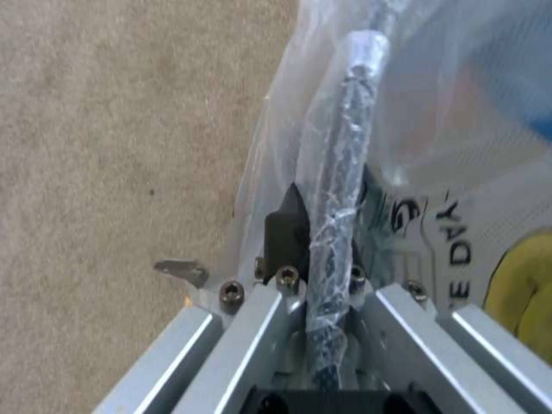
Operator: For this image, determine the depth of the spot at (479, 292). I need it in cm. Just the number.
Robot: 21.6
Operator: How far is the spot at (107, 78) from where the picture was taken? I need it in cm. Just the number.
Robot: 36.5
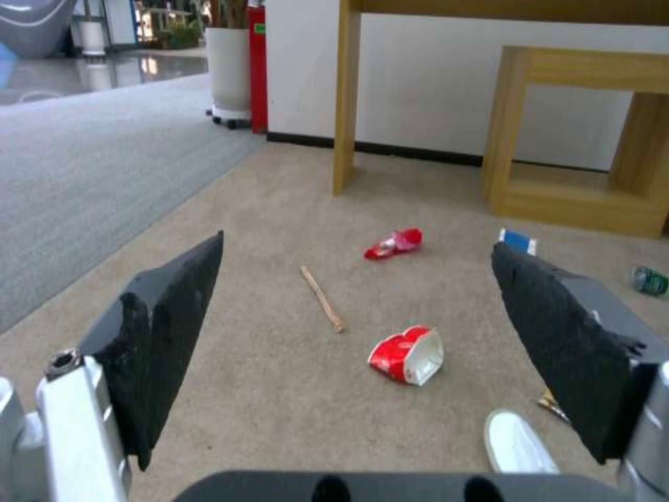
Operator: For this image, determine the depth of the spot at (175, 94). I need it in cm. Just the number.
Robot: 337.3
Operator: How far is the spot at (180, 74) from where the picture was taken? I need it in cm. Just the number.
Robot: 448.9
